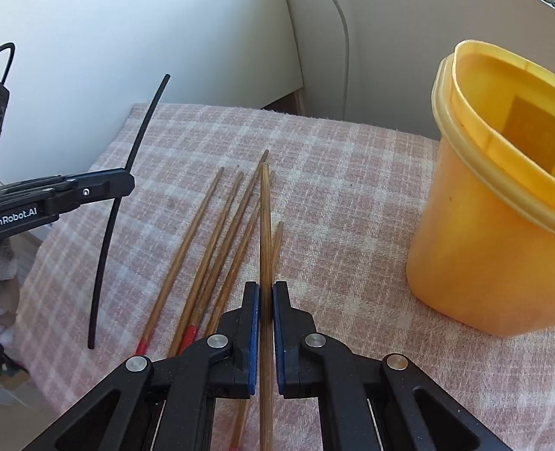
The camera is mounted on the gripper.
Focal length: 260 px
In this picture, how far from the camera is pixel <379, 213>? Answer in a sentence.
The z-distance from the camera to pixel <379, 213> is 20.0 cm.
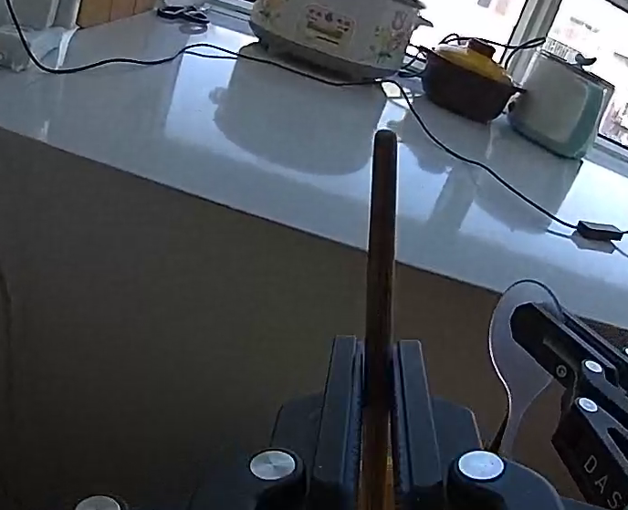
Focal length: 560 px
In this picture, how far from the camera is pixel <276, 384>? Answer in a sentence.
The z-distance from the camera to pixel <276, 384> is 43.8 cm.
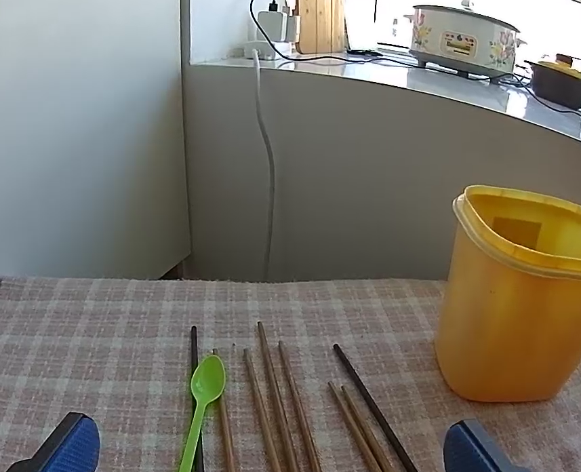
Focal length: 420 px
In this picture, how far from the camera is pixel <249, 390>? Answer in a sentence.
The z-distance from the camera to pixel <249, 390> is 25.8 cm.
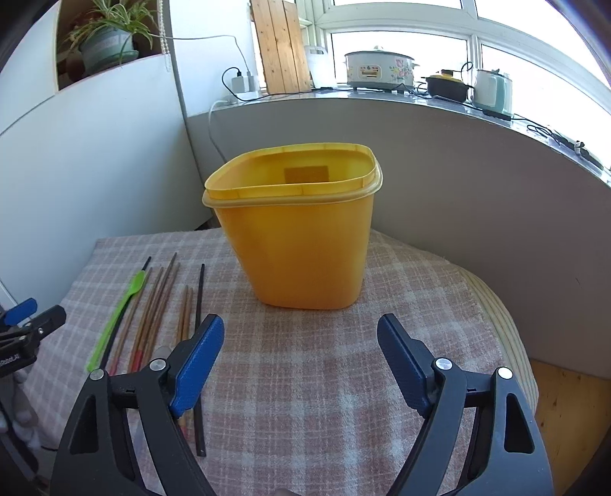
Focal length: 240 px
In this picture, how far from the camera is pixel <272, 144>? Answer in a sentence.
The z-distance from the camera to pixel <272, 144> is 40.2 cm.
